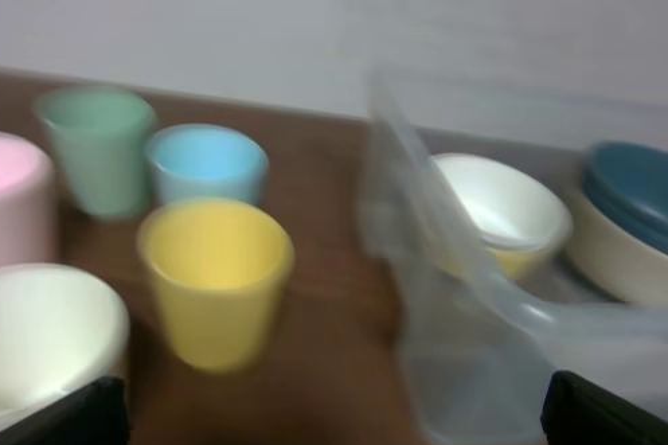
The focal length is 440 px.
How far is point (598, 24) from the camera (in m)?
0.526
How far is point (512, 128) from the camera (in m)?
0.393
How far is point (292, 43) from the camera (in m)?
0.525
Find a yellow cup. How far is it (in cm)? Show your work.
Position in the image: (214, 246)
Endpoints: (200, 199), (251, 361)
Size in the image = sqrt((251 - 200)^2 + (361 - 199)^2) = 170 px
Physical size ≈ 10.5 cm
Distance = focal length * physical size / size in the image = 440 * 10.5 / 170 = 27.2 cm
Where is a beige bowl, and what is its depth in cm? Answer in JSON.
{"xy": [629, 269], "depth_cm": 33.8}
